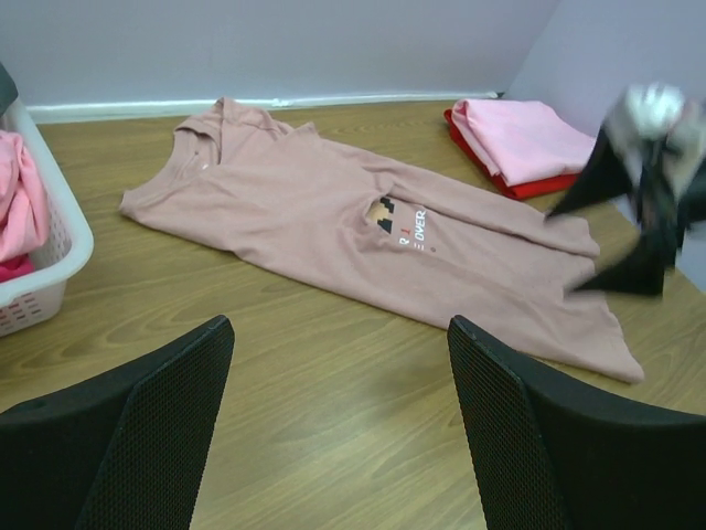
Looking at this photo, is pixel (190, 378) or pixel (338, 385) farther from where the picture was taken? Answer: My answer is pixel (338, 385).
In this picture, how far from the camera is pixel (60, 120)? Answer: 20.9 in from the camera.
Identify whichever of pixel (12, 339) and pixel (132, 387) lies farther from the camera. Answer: It's pixel (12, 339).
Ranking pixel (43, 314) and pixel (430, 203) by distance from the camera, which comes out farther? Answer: It's pixel (430, 203).
